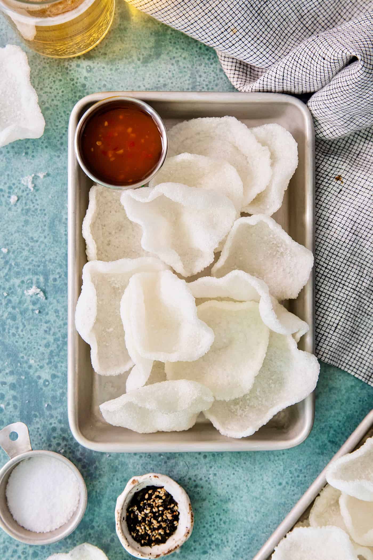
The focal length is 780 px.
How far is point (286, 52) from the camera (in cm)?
52.8
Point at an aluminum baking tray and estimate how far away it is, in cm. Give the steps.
Location: (288, 220)
Edge pixels: (149, 450), (241, 94)
Size in pixels = √((241 - 149)² + (450 - 94)²) = 368 px
True size ≈ 24.8 cm
Distance from the camera = focal length × true size / size in pixels = 780 × 24.8 / 368 = 52.6 cm
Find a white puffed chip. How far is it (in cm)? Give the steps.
Location: (107, 311)
Edge pixels: (98, 372), (116, 260)
Size in pixels = √((116 - 98)² + (372 - 260)²) = 113 px
True size ≈ 7.3 cm
Distance from the camera = focal length × true size / size in pixels = 780 × 7.3 / 113 = 50.4 cm
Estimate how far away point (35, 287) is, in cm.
55.0
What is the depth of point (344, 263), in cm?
53.1
